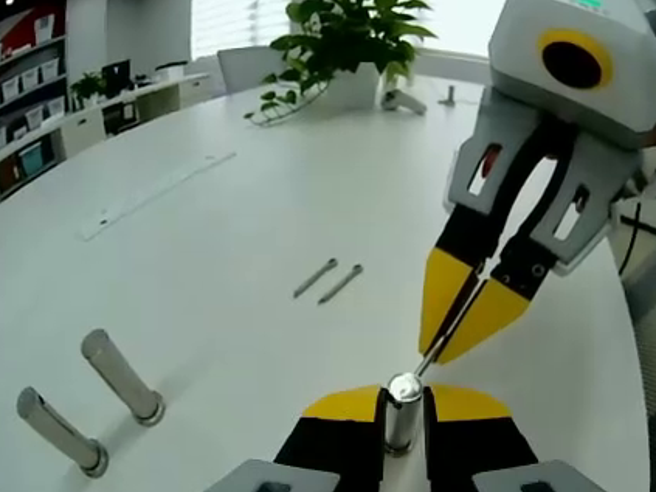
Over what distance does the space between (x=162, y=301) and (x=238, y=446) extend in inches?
5.62

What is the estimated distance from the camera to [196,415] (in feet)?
0.550

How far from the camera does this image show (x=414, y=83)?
1356 mm

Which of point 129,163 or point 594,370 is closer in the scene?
point 594,370

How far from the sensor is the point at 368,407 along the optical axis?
0.094m

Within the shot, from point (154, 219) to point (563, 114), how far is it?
1.327ft

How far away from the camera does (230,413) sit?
0.557ft

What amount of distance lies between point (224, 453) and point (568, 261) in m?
0.194

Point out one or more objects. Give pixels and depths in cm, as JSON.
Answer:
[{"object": "potted plant", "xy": [346, 27], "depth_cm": 67.6}, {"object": "short metal pin", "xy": [403, 416], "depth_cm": 11.8}]

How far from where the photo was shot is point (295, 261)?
0.935 feet

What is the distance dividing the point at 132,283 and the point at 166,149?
1.424 feet

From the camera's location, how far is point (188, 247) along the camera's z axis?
31.1cm

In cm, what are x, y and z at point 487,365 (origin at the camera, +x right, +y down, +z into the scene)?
(9.9, 7.8, 18.2)

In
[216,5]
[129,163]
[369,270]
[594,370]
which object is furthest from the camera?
[216,5]

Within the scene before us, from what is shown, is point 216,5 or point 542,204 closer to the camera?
point 542,204

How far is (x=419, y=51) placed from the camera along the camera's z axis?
205.4cm

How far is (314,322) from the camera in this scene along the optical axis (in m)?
0.227

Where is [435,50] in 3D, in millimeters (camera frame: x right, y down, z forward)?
(707, -1427, 1992)
